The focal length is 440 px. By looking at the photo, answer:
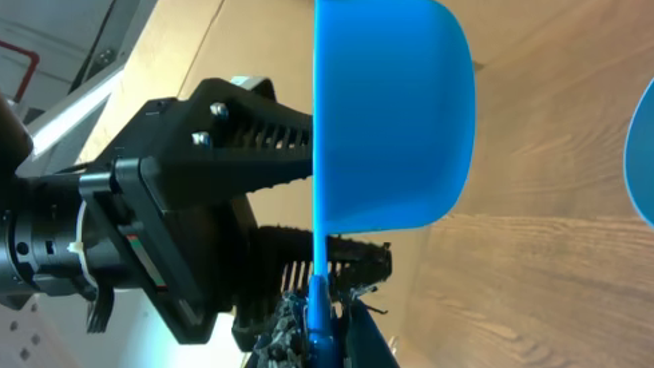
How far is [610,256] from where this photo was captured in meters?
0.46

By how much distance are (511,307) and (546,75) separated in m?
0.38

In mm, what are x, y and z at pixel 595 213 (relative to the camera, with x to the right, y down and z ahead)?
(311, 34, 497)

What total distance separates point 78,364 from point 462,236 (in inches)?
26.56

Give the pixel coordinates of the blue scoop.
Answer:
(393, 109)

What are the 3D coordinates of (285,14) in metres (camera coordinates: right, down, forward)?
(-0.088, -0.361, 0.905)

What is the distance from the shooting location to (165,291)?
0.18 meters

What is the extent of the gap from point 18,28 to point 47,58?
265mm

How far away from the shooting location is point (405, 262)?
1.02m

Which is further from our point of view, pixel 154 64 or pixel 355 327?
pixel 154 64

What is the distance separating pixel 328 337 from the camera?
0.07 metres

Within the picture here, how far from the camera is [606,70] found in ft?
1.81

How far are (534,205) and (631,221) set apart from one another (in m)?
0.19

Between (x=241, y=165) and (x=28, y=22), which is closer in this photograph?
(x=241, y=165)

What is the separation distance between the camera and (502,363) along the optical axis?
0.59 m

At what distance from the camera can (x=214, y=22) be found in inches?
35.75

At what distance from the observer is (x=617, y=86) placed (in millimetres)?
524

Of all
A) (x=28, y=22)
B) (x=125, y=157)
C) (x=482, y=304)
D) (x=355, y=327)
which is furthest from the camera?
(x=28, y=22)
